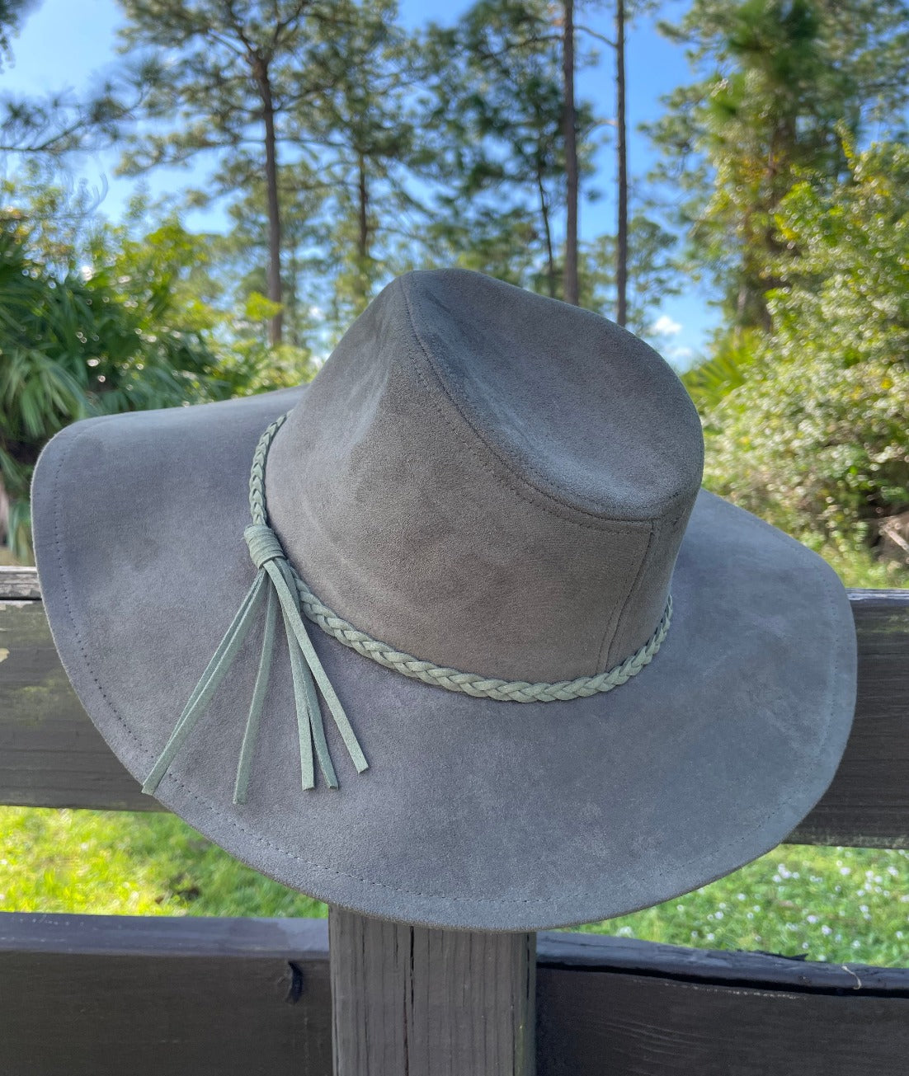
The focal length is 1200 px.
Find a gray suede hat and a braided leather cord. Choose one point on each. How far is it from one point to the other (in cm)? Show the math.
Gray suede hat: at (447, 619), depth ≈ 53.3 cm
Braided leather cord: at (434, 669), depth ≈ 53.6 cm
Gap across the image ≈ 2.4 cm
Depth gap = 53.6 − 53.3 = 0.3 cm
Distance = √(gap across the image² + depth gap²) = √(2.4² + 0.3²) = 2.4 cm
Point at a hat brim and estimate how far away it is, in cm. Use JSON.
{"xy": [440, 744], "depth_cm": 52.4}
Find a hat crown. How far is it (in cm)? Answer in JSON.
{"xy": [489, 480], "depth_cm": 50.7}
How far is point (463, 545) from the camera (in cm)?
51.7
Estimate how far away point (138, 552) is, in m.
0.573
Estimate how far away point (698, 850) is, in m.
0.527
